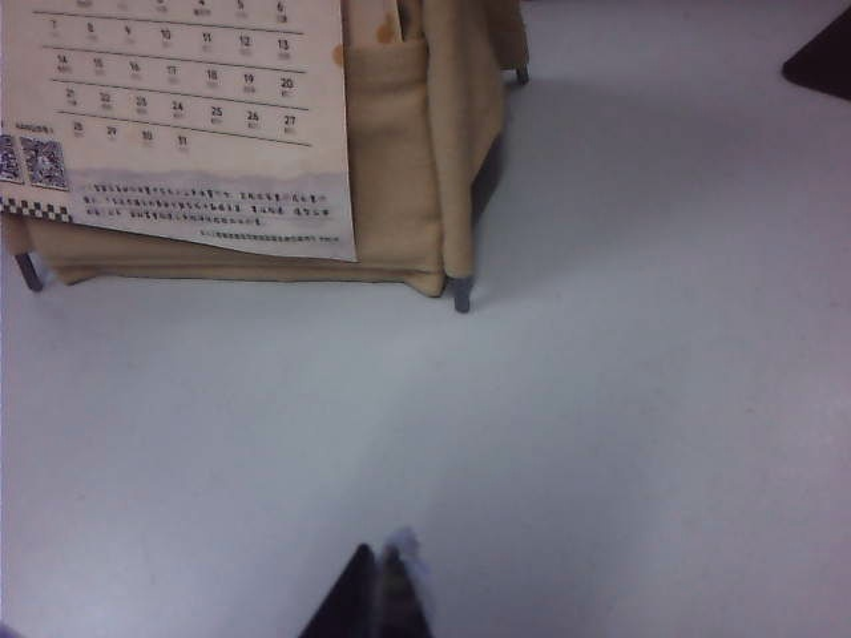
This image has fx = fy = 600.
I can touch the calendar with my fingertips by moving 74mm left, 33mm up and 137mm forward.
